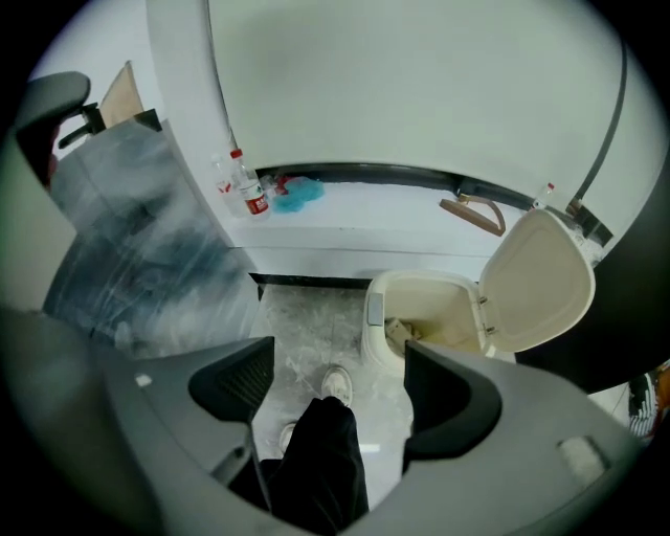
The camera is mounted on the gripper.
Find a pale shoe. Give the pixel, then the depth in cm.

(337, 383), 47 cm

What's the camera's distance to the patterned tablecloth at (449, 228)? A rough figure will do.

I don't see a patterned tablecloth.

